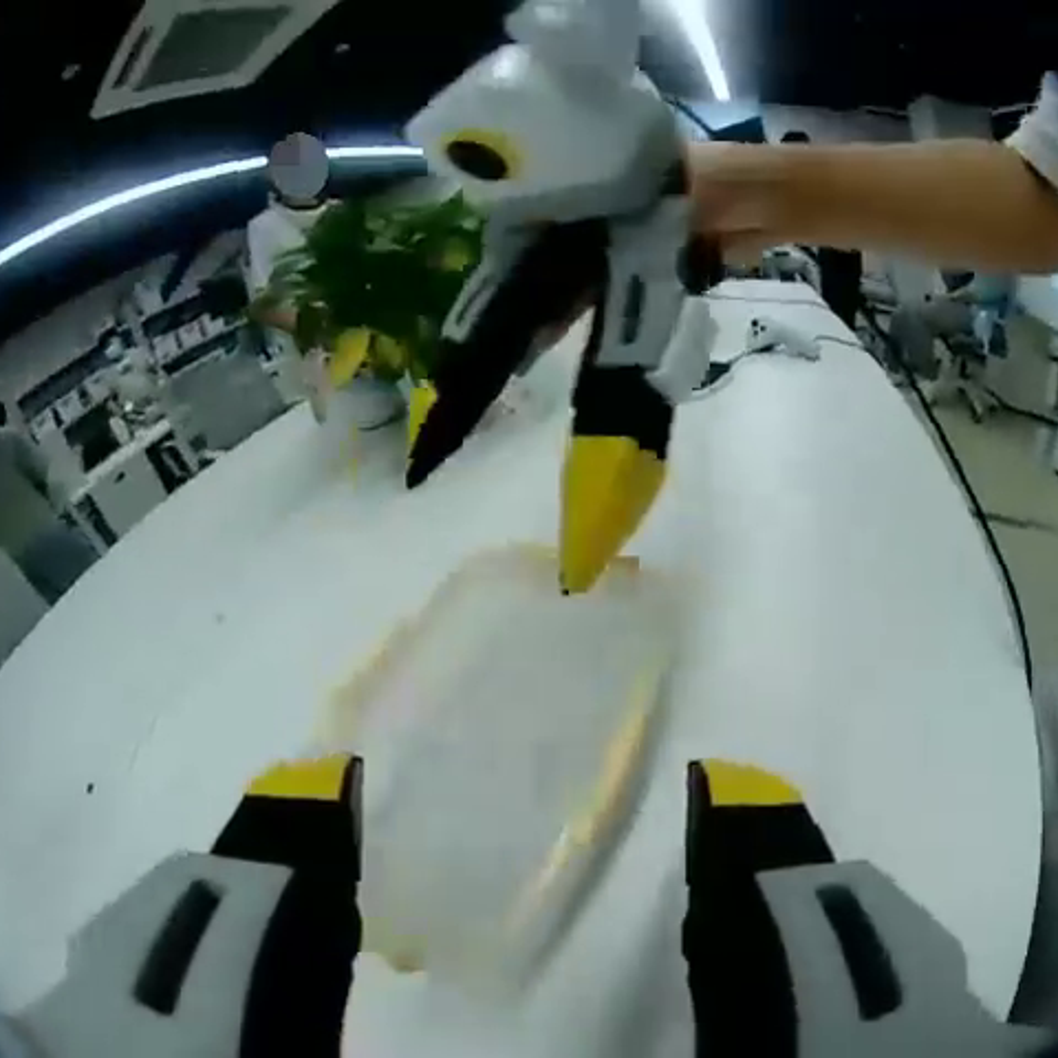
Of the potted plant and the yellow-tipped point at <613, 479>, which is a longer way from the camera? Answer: Between the potted plant and the yellow-tipped point at <613, 479>, the one lying at greater depth is the potted plant.
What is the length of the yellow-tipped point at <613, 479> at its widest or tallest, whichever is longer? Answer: The real-world length of the yellow-tipped point at <613, 479> comes to approximately 3.6 centimetres.
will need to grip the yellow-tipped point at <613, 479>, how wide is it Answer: Side to side, the width of the yellow-tipped point at <613, 479> is about 2.3 centimetres.
